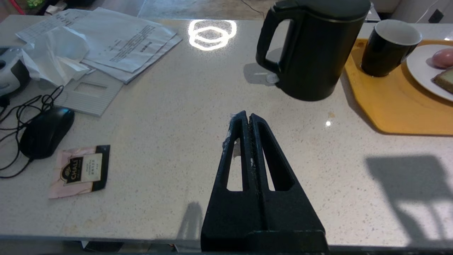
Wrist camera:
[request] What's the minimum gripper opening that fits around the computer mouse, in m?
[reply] 0.064 m
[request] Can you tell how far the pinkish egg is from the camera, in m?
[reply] 0.507 m
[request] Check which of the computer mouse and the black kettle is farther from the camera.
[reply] the computer mouse
